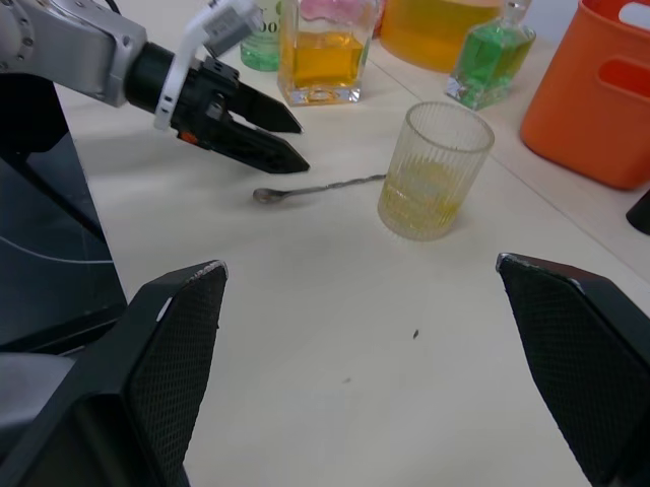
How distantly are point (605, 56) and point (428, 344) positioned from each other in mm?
328

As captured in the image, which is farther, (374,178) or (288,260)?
(374,178)

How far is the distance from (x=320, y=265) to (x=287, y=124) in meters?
0.16

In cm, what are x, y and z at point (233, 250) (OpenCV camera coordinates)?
(-6.7, 0.9, 30.2)

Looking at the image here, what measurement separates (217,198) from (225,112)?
0.07m

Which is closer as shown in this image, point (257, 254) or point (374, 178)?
point (257, 254)

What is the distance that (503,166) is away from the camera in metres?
0.44

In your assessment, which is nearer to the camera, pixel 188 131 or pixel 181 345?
pixel 181 345

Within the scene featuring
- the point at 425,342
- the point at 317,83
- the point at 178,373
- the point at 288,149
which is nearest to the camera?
the point at 178,373

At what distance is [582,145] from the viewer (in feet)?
1.39

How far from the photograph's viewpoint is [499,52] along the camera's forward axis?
475 millimetres

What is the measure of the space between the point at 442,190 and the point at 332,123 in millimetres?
186

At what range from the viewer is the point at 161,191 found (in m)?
0.33

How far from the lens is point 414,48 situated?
1.865 feet

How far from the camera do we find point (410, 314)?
0.29 metres

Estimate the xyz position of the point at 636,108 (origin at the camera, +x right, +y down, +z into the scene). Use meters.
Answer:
(0.300, -0.124, 0.374)

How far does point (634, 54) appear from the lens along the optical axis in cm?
35.7

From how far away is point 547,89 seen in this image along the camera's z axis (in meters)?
0.42

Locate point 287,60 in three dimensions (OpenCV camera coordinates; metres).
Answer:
(-0.037, -0.193, 0.432)

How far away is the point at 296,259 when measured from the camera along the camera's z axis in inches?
12.05

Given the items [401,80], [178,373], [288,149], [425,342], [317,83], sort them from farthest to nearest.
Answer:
1. [401,80]
2. [317,83]
3. [288,149]
4. [425,342]
5. [178,373]

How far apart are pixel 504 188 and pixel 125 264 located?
1.176 ft
